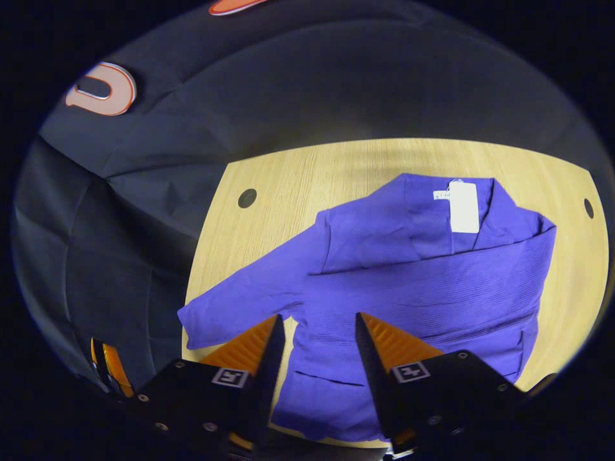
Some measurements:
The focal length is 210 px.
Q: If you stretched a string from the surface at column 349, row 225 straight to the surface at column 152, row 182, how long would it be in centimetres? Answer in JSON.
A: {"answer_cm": 61}
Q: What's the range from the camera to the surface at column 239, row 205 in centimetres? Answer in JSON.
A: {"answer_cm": 47}
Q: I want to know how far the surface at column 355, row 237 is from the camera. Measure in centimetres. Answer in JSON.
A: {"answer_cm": 32}
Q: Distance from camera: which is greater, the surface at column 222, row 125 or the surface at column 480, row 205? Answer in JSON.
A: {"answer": "surface at column 222, row 125"}
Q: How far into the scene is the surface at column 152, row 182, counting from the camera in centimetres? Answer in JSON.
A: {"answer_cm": 50}
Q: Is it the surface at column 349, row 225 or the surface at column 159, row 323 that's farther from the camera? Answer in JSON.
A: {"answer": "surface at column 159, row 323"}
